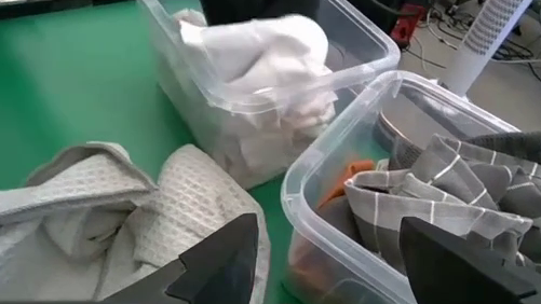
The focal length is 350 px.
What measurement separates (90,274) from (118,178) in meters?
0.091

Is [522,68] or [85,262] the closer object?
[85,262]

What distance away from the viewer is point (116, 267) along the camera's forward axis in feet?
0.955

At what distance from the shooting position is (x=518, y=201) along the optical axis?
236 mm

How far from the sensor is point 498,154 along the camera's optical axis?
259mm

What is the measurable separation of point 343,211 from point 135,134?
26.5 centimetres

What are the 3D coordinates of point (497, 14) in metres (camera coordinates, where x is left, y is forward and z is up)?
(-1.114, 1.654, 0.677)

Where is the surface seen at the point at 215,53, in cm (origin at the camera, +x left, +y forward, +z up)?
(4.1, 27.5, 7.5)

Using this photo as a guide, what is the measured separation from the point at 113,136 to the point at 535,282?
0.408 meters

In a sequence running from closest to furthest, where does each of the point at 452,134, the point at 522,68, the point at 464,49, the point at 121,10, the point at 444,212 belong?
the point at 444,212, the point at 452,134, the point at 121,10, the point at 464,49, the point at 522,68

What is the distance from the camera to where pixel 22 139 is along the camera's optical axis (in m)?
0.383

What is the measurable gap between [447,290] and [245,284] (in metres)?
0.049

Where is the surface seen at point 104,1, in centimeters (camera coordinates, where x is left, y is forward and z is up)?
(24.8, 55.2, 22.5)

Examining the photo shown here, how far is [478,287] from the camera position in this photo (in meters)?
0.063

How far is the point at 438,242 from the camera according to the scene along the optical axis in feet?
0.260

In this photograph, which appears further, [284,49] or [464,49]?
[464,49]

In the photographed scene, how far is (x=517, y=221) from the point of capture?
21.9 cm

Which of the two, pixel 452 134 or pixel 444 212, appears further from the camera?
pixel 452 134

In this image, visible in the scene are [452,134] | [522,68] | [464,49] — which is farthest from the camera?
[522,68]

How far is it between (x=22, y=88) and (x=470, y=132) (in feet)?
1.568

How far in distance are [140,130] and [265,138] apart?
0.160 meters

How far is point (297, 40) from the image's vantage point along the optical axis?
28.4cm

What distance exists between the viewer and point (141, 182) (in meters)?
0.270
